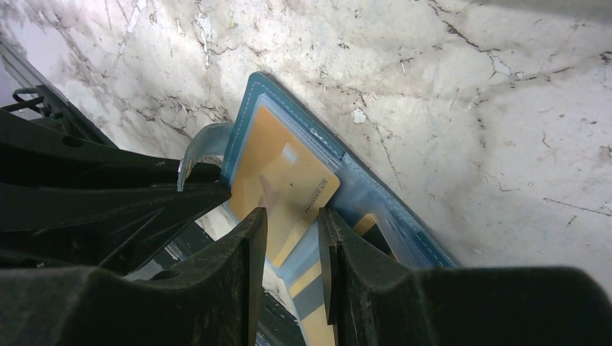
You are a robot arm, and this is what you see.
What is the current distance between the fingertips and the gold card at pixel (283, 182) in cm? Round it. 2 cm
